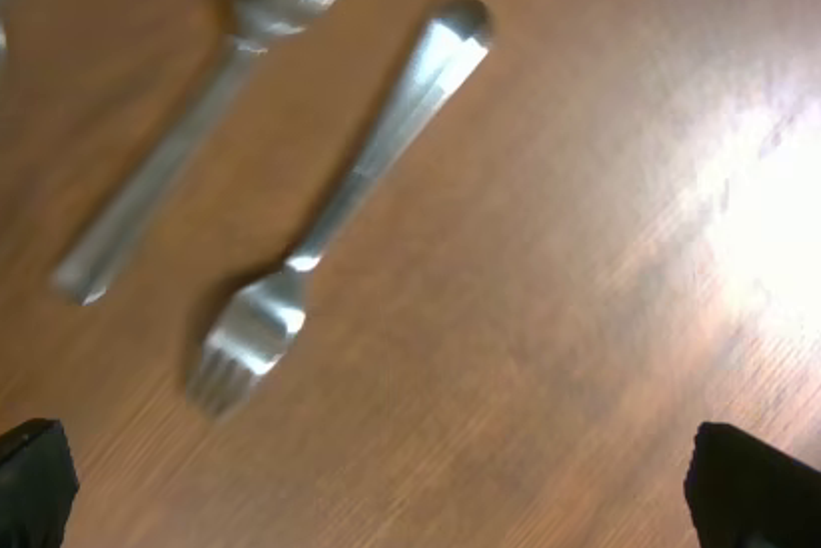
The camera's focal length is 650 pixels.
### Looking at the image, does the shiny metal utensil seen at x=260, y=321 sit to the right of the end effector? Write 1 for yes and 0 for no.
0

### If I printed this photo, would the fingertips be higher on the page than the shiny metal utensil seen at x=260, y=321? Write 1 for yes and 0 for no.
0

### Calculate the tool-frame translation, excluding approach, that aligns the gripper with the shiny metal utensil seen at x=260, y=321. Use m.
left 0.044 metres; down 0.069 metres

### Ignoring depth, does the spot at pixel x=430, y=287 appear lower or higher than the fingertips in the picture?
higher

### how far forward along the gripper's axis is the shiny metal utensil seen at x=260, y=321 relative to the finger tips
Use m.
about 0.138 metres

